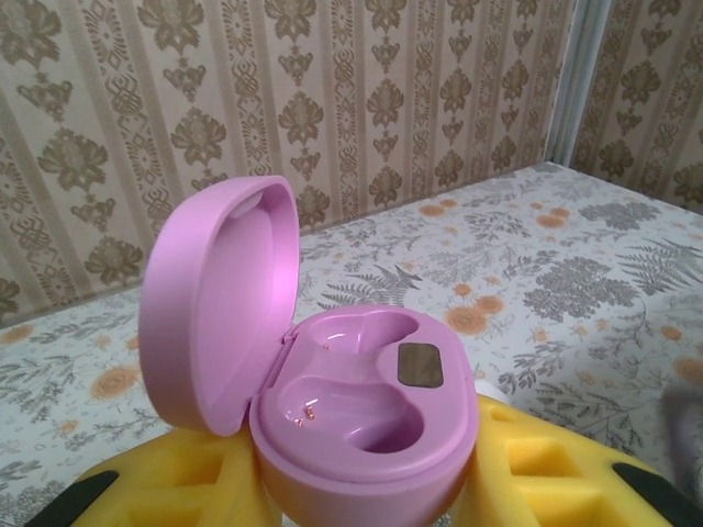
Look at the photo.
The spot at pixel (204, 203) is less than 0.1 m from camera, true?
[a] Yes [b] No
a
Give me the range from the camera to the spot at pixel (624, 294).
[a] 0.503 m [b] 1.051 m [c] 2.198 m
a
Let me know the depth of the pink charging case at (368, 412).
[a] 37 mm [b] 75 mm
b
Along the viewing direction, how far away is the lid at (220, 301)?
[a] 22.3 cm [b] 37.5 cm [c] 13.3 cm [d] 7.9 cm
d
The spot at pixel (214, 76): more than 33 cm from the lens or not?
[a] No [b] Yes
b
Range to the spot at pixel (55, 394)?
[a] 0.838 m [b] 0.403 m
b
